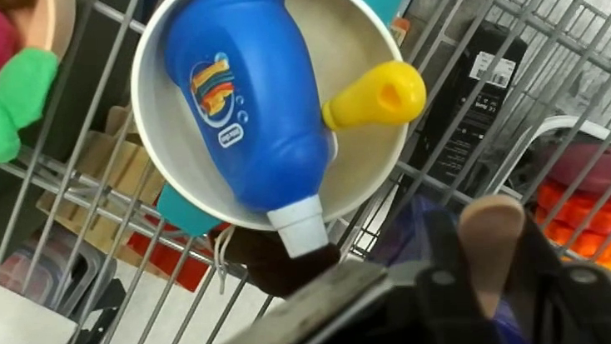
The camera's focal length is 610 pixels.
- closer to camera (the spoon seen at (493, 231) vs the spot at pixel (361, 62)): the spoon seen at (493, 231)
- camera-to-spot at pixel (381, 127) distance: 28 centimeters
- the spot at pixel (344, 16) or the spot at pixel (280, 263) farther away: the spot at pixel (280, 263)
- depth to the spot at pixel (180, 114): 31 centimeters
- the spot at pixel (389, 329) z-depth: 11 centimeters
